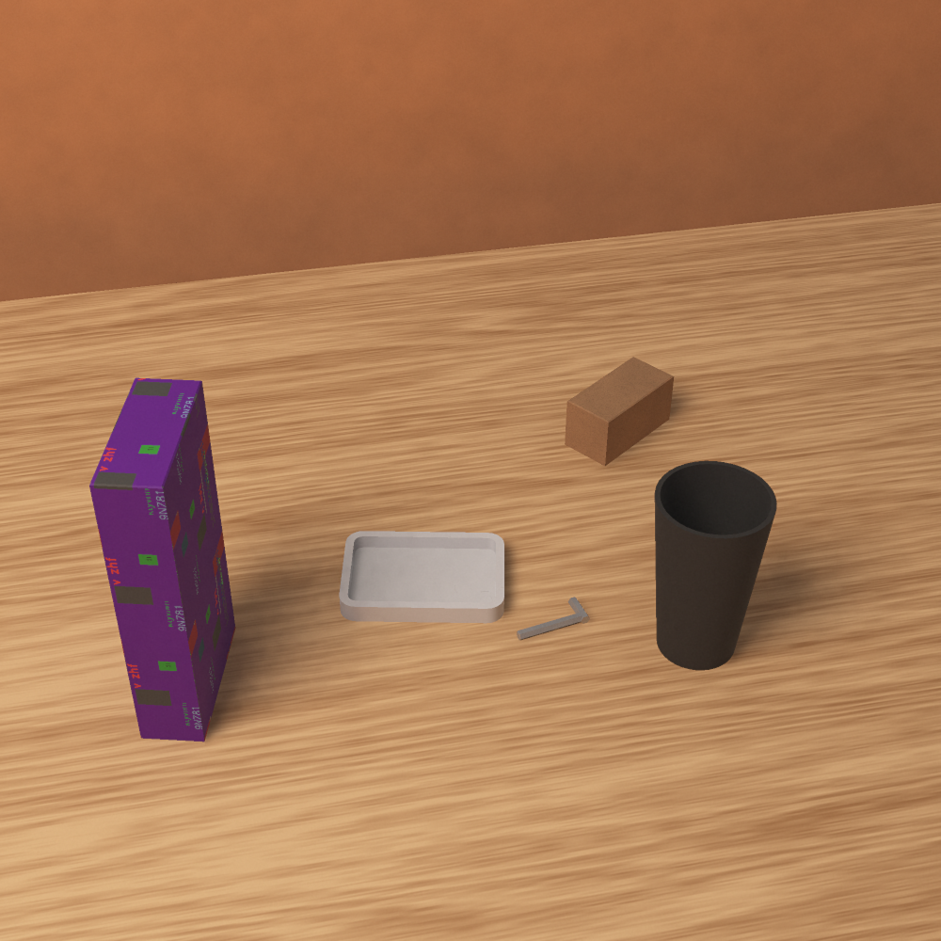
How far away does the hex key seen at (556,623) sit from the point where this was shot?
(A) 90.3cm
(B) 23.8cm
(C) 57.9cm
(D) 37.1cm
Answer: A
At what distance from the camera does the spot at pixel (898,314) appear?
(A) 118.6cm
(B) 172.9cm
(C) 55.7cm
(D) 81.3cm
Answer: A
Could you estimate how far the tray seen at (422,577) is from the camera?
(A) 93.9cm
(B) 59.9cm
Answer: A
